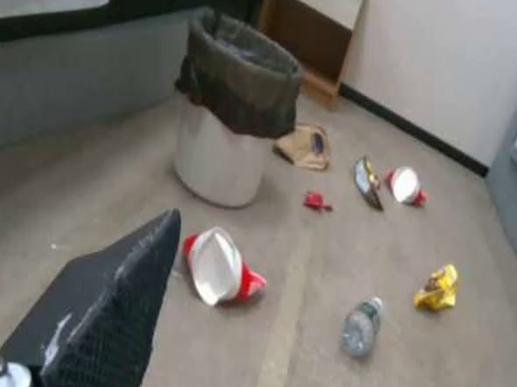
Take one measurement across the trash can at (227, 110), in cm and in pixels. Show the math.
Real size ≈ 22.8 cm
Edges: (187, 101), (293, 125)
Size in the image = sqrt((293 - 187)^2 + (125 - 101)^2) = 109 px
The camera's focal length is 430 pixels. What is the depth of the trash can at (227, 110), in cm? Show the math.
Depth = focal length * real size / size in the image = 430 * 22.8 / 109 = 89.9 cm
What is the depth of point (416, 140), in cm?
213.2
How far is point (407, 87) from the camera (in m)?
2.09
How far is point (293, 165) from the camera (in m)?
1.29
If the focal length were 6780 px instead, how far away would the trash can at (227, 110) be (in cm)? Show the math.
Depth = focal length * real size / size in the image = 6780 * 22.8 / 109 = 1418.2 cm
